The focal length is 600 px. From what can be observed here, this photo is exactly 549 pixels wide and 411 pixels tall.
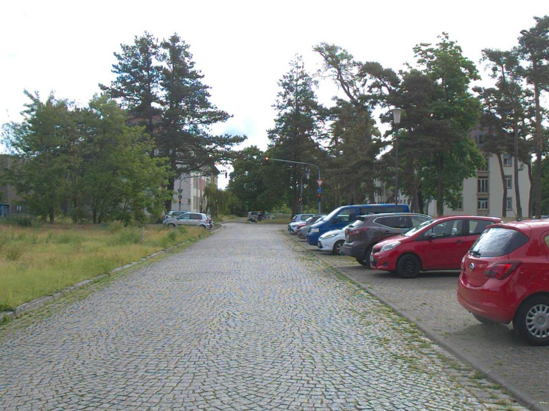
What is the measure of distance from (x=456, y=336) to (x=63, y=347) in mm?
4887

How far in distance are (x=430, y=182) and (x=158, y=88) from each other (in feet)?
104

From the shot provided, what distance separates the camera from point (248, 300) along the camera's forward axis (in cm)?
1055

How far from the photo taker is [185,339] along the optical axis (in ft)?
23.9

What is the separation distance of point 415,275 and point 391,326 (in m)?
6.49

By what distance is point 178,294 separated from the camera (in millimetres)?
11522

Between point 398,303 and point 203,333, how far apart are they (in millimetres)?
4373

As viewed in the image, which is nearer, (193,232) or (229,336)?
(229,336)

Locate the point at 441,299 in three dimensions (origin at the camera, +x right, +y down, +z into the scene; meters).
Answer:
(3.14, 1.67, 11.17)

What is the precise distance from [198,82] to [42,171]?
27.6 metres

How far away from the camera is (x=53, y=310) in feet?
33.6

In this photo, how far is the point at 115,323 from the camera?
850cm

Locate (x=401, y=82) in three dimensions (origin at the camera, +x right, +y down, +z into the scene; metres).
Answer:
(10.67, -9.87, 50.24)

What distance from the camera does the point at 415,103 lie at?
160 feet

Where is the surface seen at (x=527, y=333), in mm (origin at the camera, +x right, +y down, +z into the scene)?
(3079, 1489, 7213)

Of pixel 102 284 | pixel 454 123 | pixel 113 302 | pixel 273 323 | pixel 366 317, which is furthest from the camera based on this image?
pixel 454 123

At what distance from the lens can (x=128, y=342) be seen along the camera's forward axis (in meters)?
7.28

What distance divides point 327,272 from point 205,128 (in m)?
57.2

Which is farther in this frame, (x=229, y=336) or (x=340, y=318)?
(x=340, y=318)

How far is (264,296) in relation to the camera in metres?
11.0

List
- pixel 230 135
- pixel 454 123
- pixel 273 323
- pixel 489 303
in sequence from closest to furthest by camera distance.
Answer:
pixel 489 303 < pixel 273 323 < pixel 454 123 < pixel 230 135

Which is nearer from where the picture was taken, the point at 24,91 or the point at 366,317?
the point at 366,317

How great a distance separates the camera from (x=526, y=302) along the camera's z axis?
727cm
